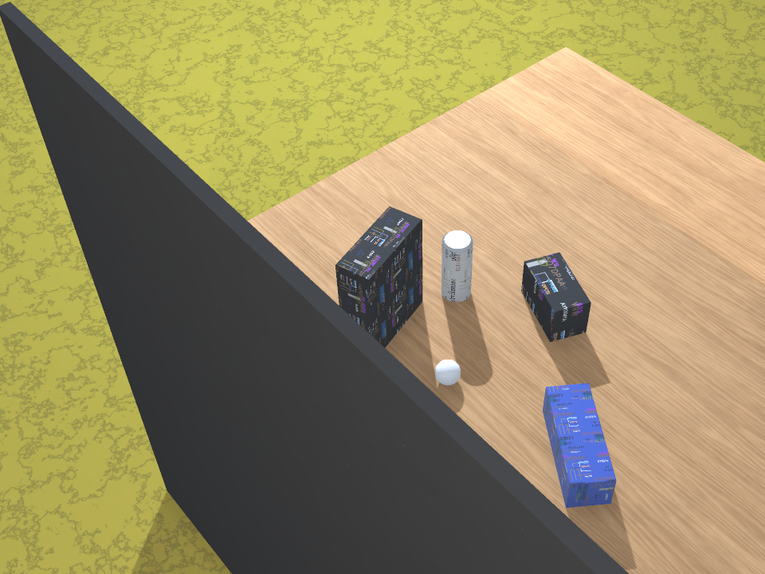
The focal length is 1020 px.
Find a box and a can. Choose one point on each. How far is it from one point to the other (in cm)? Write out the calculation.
Box: at (555, 296), depth: about 171.7 cm
Can: at (457, 265), depth: about 174.8 cm
Gap in the image plane: about 17.2 cm
Depth gap = 174.8 - 171.7 = 3.1 cm
Total distance = sqrt(gap in the image plane^2 + depth gap^2) = sqrt(17.2^2 + 3.1^2) = 17.5 cm
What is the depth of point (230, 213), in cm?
111.6
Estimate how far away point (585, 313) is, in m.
1.723
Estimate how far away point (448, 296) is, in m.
1.813
